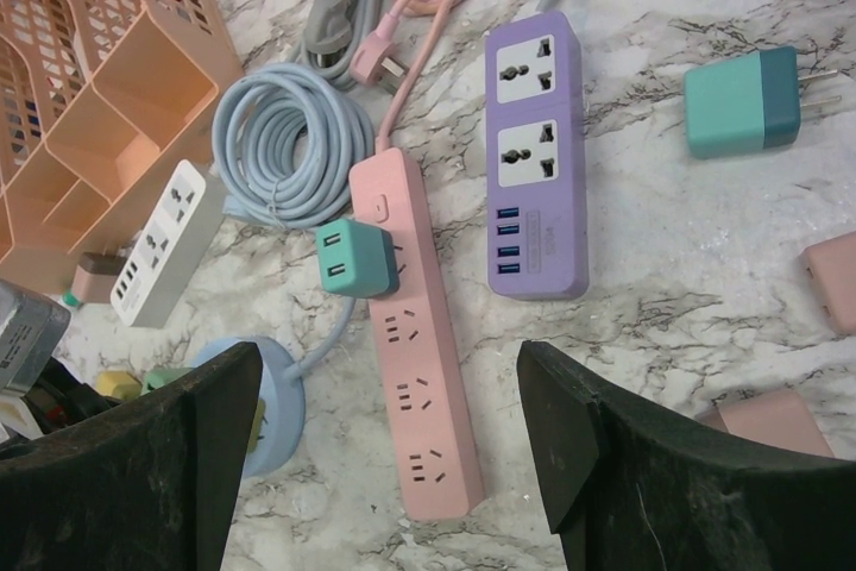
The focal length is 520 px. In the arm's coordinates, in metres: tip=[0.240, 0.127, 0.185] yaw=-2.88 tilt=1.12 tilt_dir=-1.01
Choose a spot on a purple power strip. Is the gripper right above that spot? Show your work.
Purple power strip: at (537, 226)
Spot straight below the gripper: (558, 358)
Gap right in the image ≈ 0.002 m
Gap up in the image ≈ 0.070 m
Image right, in the arm's axes = (cos(yaw), sin(yaw)) = (cos(-2.88), sin(-2.88)) = (-0.966, -0.259)
Image up, in the arm's axes = (-sin(yaw), cos(yaw)) = (0.259, -0.966)
Move = gap right × image right + gap up × image up = 0.002 × (-0.966, -0.259) + 0.070 × (0.259, -0.966) = (0.016, -0.068) m
New position = tip + move = (0.240, 0.127) + (0.016, -0.068) = (0.256, 0.059) m
Length of the move = √(0.016² + (-0.068)²) = 0.070 m
Lined up (within 0.02 m)? 0.070 ≥ 0.02, so no
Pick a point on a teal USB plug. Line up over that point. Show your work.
Teal USB plug: at (741, 89)
Spot straight below the gripper: (558, 358)
Gap right in the image ≈ 0.101 m
Gap up in the image ≈ 0.121 m
Image right, in the arm's axes = (cos(yaw), sin(yaw)) = (cos(-2.88), sin(-2.88)) = (-0.966, -0.259)
Image up, in the arm's axes = (-sin(yaw), cos(yaw)) = (0.259, -0.966)
Move = gap right × image right + gap up × image up = 0.101 × (-0.966, -0.259) + 0.121 × (0.259, -0.966) = (-0.066, -0.143) m
New position = tip + move = (0.240, 0.127) + (-0.066, -0.143) = (0.174, -0.016) m
Length of the move = √((-0.066)² + (-0.143)²) = 0.157 m
Lined up before moving (within 0.02 m)? 0.157 ≥ 0.02, so no
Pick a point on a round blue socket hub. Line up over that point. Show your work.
Round blue socket hub: at (282, 393)
Spot straight below the gripper: (558, 358)
Gap right in the image ≈ -0.195 m
Gap up in the image ≈ -0.021 m
Image right, in the arm's axes = (cos(yaw), sin(yaw)) = (cos(-2.88), sin(-2.88)) = (-0.966, -0.259)
Image up, in the arm's axes = (-sin(yaw), cos(yaw)) = (0.259, -0.966)
Move = gap right × image right + gap up × image up = -0.195 × (-0.966, -0.259) + (-0.021) × (0.259, -0.966) = (0.183, 0.071) m
New position = tip + move = (0.240, 0.127) + (0.183, 0.071) = (0.423, 0.198) m
Length of the move = √(0.183² + 0.071²) = 0.196 m
Lined up before moving (within 0.02 m)? 0.196 ≥ 0.02, so no
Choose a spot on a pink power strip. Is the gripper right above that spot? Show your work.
Pink power strip: at (411, 326)
Spot straight below the gripper: (558, 358)
Gap right in the image ≈ -0.080 m
Gap up in the image ≈ 0.020 m
Image right, in the arm's axes = (cos(yaw), sin(yaw)) = (cos(-2.88), sin(-2.88)) = (-0.966, -0.259)
Image up, in the arm's axes = (-sin(yaw), cos(yaw)) = (0.259, -0.966)
Move = gap right × image right + gap up × image up = -0.080 × (-0.966, -0.259) + 0.020 × (0.259, -0.966) = (0.082, 0.001) m
New position = tip + move = (0.240, 0.127) + (0.082, 0.001) = (0.322, 0.128) m
Length of the move = √(0.082² + 0.001²) = 0.082 m
Lined up (within 0.02 m)? 0.082 ≥ 0.02, so no
